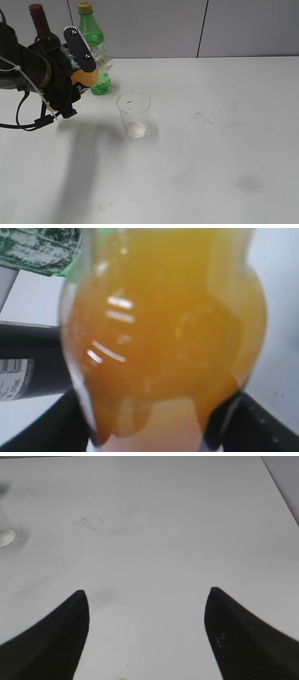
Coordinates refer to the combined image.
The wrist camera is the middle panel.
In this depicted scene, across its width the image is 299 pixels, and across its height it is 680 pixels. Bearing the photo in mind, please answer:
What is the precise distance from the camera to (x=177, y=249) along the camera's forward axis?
0.24 metres

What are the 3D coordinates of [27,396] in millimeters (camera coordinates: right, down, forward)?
(-92, 42, 241)

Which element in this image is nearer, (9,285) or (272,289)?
(272,289)

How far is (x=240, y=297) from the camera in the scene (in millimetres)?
223

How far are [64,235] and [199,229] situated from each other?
0.361 ft

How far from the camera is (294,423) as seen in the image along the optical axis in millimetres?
198

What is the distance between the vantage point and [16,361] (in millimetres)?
220

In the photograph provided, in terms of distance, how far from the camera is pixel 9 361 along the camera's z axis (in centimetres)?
21.5

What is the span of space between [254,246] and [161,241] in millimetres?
72

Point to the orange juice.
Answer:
(161, 329)

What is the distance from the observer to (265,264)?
213mm

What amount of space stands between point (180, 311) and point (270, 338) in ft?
0.22

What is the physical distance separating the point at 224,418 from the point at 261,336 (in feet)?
0.38

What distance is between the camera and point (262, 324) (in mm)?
213

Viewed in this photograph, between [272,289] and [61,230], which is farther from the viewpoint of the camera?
[272,289]

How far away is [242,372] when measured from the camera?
21.3cm

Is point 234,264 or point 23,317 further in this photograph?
point 23,317

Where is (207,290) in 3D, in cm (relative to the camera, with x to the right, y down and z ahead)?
(4.3, -3.7, 23.4)
